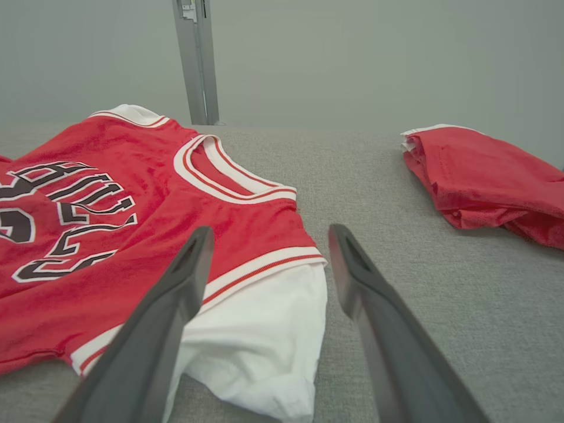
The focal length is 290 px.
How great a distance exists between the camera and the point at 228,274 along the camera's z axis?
192mm

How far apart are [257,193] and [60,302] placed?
0.558 feet

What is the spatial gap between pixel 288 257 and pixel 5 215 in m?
0.23

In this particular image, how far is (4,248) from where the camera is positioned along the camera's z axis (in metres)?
0.19

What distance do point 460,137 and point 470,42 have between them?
0.44 m

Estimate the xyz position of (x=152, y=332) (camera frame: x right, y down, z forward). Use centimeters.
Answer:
(-3.1, 2.9, 6.6)

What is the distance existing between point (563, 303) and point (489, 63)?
0.61 meters

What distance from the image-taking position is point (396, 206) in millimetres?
277

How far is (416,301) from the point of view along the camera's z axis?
0.661 ft

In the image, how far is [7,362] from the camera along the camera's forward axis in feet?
0.47

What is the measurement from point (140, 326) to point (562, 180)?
391mm

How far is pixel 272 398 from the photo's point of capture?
13.8 centimetres

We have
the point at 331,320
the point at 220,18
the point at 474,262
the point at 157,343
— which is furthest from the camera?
the point at 220,18

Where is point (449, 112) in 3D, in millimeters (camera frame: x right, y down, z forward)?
(387, -230, 691)

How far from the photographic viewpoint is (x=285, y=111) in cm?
68.0

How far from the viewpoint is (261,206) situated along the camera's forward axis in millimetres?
249

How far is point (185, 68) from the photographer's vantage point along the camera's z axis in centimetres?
60.8

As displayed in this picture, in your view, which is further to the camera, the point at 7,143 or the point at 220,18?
the point at 220,18

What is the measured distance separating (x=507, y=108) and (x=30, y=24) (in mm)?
1063

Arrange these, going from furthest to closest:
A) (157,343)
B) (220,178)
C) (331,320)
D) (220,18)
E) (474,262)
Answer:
(220,18) → (220,178) → (474,262) → (331,320) → (157,343)

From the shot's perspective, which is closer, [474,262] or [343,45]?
[474,262]

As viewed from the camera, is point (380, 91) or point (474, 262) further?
point (380, 91)

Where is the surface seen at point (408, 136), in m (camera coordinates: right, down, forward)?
(0.141, -0.085, 0.333)
